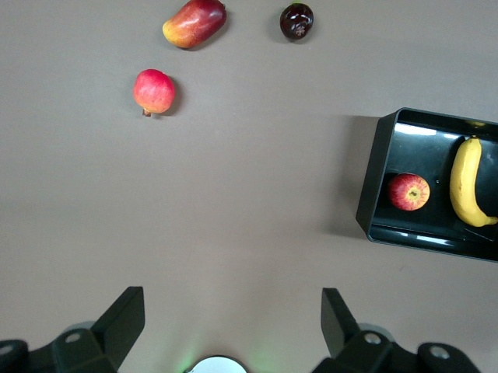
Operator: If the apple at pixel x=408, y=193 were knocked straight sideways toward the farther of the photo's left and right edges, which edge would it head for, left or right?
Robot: left
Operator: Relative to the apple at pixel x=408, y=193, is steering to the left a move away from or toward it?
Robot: away from
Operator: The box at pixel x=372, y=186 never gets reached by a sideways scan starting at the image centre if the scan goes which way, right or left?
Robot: left
